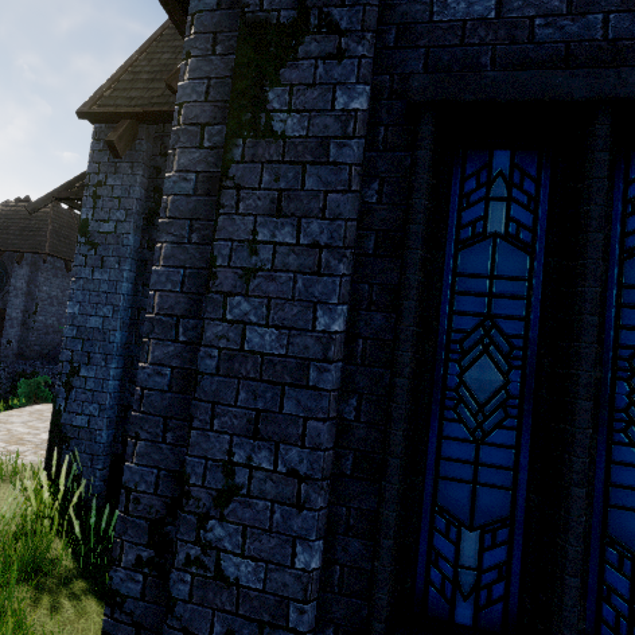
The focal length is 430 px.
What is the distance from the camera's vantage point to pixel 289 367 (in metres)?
2.81

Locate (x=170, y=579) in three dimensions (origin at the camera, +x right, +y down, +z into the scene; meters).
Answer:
(-1.00, 1.77, 2.84)

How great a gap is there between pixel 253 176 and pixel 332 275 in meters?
0.90

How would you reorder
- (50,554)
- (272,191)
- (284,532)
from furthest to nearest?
(50,554) → (272,191) → (284,532)

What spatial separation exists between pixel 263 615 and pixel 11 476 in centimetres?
657

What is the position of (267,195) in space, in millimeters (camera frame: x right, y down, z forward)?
(-355, -835, 2941)

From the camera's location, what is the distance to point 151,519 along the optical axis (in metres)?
3.06

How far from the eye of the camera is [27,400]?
16.9 metres

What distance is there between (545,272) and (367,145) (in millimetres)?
1476

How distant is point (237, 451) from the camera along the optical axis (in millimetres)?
2813

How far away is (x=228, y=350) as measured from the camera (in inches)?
114

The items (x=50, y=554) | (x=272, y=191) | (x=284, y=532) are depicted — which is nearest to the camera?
(x=284, y=532)

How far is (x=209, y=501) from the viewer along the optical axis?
9.22 ft

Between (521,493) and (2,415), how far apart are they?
13.4 m

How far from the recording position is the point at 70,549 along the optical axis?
4.61 metres

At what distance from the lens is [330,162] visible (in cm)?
290

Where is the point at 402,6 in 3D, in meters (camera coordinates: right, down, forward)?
(0.60, -2.23, 3.14)

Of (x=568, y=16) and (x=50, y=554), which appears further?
(x=50, y=554)

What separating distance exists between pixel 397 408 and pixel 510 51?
251cm

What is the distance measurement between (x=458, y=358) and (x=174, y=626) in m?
2.59

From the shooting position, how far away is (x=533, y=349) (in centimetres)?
292

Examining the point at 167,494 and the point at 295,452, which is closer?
the point at 295,452

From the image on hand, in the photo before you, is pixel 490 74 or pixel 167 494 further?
pixel 167 494
